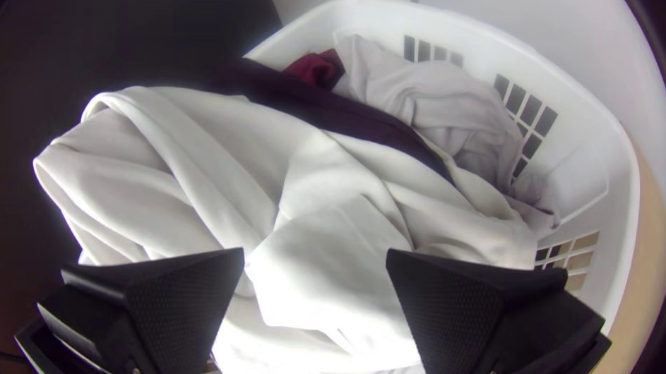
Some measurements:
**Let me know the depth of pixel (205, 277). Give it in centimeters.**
7.0 centimeters

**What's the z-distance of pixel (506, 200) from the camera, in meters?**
0.218 meters

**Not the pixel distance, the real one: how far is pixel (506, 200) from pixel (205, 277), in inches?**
10.9 inches

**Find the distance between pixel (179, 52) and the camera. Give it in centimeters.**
55.8 centimeters

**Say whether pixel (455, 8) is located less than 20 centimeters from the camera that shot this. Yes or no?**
no

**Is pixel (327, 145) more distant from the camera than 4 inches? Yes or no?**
yes

